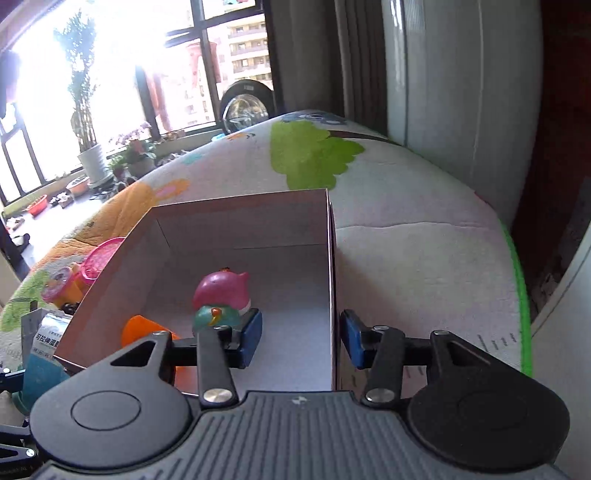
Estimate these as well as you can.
Would you say the spot at pixel x=233, y=138 sits under 0.2 meters away from the camera?
no
Need depth of the spot at pixel x=123, y=78 from the camera.
approximately 1.831 meters
Can you tell how far the spot at pixel x=251, y=114 is from the camera?
approximately 1.609 meters
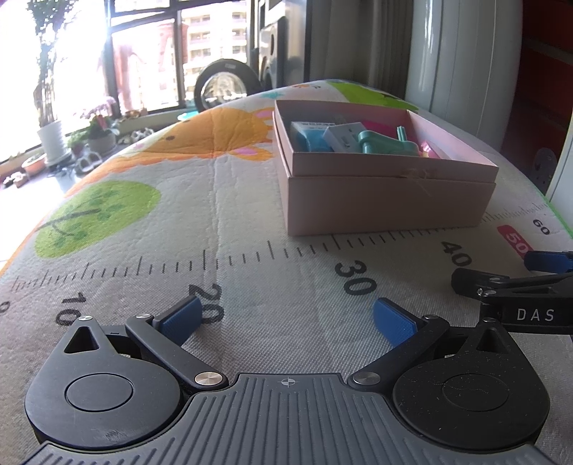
Would you say the spot at pixel x=179, y=279 sits under 0.1 meters away from the camera?
no
Need depth of the spot at pixel x=471, y=260 from the camera.
approximately 0.185 meters
Can you tell how far the spot at pixel x=115, y=49 is from the camera?
approximately 1.612 meters
